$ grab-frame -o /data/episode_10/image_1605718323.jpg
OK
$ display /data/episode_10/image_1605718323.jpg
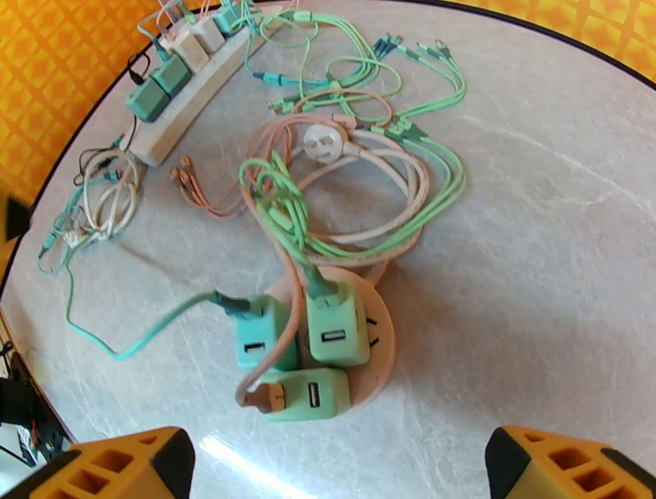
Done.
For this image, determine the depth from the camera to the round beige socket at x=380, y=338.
203mm.
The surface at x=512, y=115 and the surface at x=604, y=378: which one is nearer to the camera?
The surface at x=604, y=378.
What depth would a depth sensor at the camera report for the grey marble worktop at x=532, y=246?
236mm.
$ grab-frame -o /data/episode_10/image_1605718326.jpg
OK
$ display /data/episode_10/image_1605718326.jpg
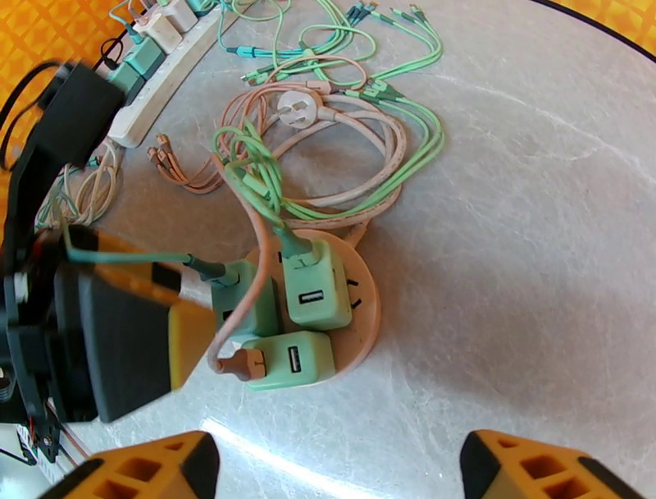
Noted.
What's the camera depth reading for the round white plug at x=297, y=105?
278mm.
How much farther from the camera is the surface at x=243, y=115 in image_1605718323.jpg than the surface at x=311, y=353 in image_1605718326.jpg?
182mm.
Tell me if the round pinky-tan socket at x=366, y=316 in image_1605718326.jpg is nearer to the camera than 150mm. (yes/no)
No.
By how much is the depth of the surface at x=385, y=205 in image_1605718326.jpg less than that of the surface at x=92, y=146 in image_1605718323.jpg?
174mm.
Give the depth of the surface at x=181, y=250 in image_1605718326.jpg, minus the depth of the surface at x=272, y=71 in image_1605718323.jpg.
-90mm.
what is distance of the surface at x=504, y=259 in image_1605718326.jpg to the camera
223mm.
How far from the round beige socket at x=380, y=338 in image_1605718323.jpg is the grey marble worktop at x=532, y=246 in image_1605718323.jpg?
141mm.
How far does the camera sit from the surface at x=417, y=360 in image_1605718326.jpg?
219mm.
